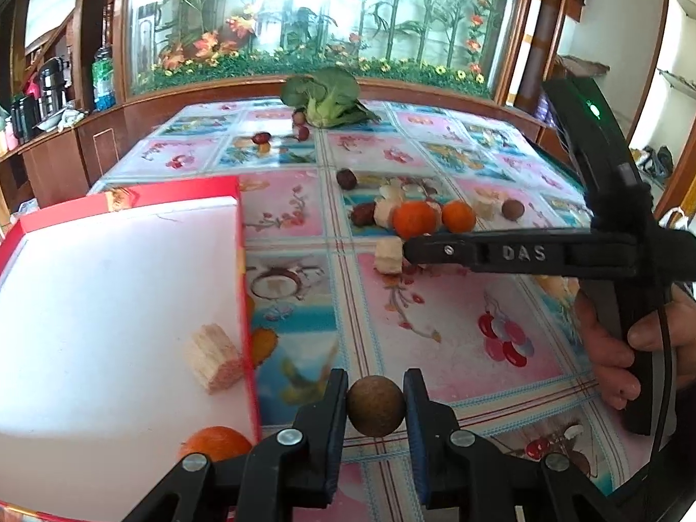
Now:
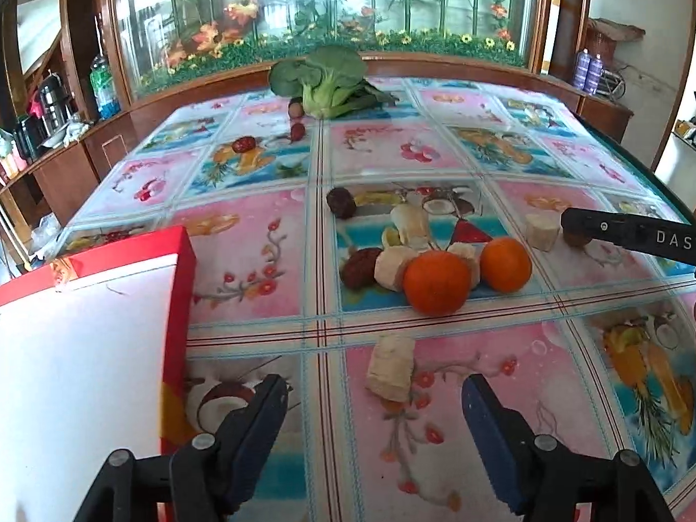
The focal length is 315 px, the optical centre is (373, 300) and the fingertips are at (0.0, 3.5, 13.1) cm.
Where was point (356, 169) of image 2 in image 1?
[352, 162]
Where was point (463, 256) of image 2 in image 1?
[431, 207]
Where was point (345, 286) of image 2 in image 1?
[352, 223]
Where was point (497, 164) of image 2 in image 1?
[456, 168]
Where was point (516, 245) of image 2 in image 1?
[466, 206]
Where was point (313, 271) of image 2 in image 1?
[329, 214]
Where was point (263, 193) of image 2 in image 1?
[283, 170]
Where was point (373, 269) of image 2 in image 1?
[372, 212]
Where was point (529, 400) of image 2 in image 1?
[478, 290]
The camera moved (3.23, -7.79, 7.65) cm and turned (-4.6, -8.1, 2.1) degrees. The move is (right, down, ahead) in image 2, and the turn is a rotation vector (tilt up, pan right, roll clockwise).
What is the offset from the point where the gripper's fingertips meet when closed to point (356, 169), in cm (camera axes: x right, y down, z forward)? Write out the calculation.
Same point in image 1: (352, 162)
Lens distortion: too large to triangulate
Depth: about 26.4 cm
Right of the camera: about -1.4 cm
Down from the camera: about -11.8 cm
From the fingertips = (right, down, depth) - fingertips = (-1.4, -11.8, 26.4) - (0.0, 3.5, 13.1) = (-1.4, -15.3, 13.3) cm
Between the fingers? no
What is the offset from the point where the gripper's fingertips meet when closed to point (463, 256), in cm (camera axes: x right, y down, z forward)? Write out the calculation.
Same point in image 1: (431, 207)
Lens distortion: too large to triangulate
Depth: about 16.2 cm
Right of the camera: about 4.8 cm
Down from the camera: about -2.3 cm
From the fingertips = (right, down, depth) - fingertips = (4.8, -2.3, 16.2) - (0.0, 3.5, 13.1) = (4.8, -5.8, 3.1) cm
Between the fingers? no
